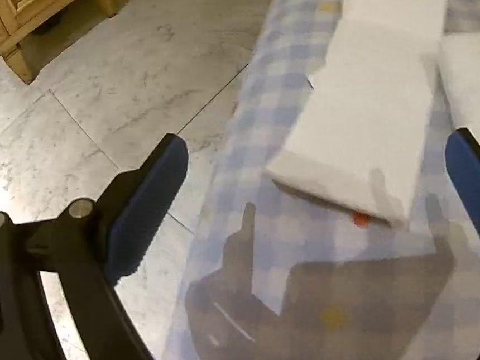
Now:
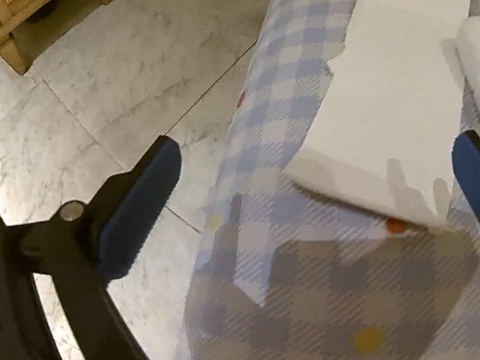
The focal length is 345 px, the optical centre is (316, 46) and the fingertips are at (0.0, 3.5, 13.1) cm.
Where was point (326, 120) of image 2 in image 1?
[308, 127]
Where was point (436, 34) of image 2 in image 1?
[413, 49]
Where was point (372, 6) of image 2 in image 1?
[354, 24]
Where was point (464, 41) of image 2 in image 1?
[441, 55]
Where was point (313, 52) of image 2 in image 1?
[298, 66]
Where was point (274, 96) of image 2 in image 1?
[262, 104]
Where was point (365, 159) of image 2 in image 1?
[341, 161]
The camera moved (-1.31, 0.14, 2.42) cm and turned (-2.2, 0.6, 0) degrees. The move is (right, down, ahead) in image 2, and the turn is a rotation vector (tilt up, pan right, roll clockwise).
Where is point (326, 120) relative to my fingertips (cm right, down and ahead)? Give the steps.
Match in image 1: (308, 127)
Lens distortion: small
Without the rotation = (308, 127) rotated by (2.2, -0.6, 0) degrees = (304, 113)
Disparity in x = 304 − 326 = -22 px
Pixels from centre = 304 − 316 = -12 px
Depth = (focal length × move right − pixels from centre × move ahead) / disparity = (345 × (-1.31) − (-12) × 2.42) / (-22) = (-451.95 − (-29.04)) / (-22) = -422.91 / (-22) = 19.2 cm
Right of the camera = (x − centre x) × depth / focal length = (326 − 316) × 19.2 / 345 = 0.6 cm
Down from the camera = (y − centre y) × depth / focal length = (120 − 46) × 19.2 / 345 = 4.1 cm
From the fingertips = (right, down, depth) − fingertips = (0.6, 4.1, 19.2) − (0.0, 3.5, 13.1) = (0.6, 0.6, 6.1) cm
Between the fingers? no
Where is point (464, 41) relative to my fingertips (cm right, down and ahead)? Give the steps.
Match in image 1: (441, 55)
Lens distortion: too large to triangulate
Depth by eye ≈ 20.7 cm
Right of the camera ≈ 9.6 cm
Down from the camera ≈ -0.3 cm
From the fingertips = (right, down, depth) − fingertips = (9.6, -0.3, 20.7) − (0.0, 3.5, 13.1) = (9.6, -3.8, 7.6) cm
Between the fingers? no
